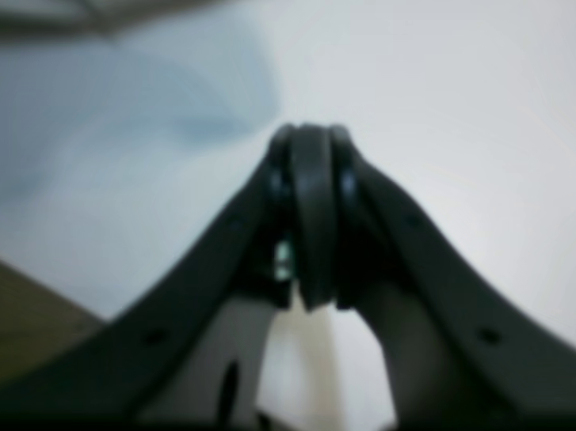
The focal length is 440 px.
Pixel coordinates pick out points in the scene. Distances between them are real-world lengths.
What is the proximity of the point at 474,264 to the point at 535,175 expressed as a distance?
0.04 m

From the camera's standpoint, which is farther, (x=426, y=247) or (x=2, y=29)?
(x=2, y=29)

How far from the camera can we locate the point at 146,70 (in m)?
0.12

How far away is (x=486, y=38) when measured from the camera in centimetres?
13.2

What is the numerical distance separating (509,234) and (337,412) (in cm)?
10.2

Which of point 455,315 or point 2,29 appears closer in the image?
point 455,315

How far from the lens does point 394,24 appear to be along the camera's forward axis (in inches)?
4.95

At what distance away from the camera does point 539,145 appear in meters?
0.15

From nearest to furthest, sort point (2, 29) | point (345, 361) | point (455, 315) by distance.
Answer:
point (455, 315) → point (2, 29) → point (345, 361)

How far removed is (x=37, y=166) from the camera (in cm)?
12.9

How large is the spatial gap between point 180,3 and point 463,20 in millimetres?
85

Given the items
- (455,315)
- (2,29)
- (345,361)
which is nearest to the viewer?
(455,315)

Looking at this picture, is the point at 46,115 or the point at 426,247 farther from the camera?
the point at 46,115

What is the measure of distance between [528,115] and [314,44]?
0.265 ft

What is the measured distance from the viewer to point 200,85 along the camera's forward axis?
126 mm

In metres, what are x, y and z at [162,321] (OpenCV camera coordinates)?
(-0.017, 0.015, 0.064)

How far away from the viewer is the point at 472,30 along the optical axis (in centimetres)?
13.0

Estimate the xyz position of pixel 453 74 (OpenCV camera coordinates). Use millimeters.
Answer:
(54, -46, 135)

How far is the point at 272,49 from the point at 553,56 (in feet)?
0.32

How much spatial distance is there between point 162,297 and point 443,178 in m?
0.11

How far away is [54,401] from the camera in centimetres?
5.0

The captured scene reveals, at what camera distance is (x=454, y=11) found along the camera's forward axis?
127 mm

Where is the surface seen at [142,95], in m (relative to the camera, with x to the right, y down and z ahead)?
(-0.041, -0.034, 0.125)
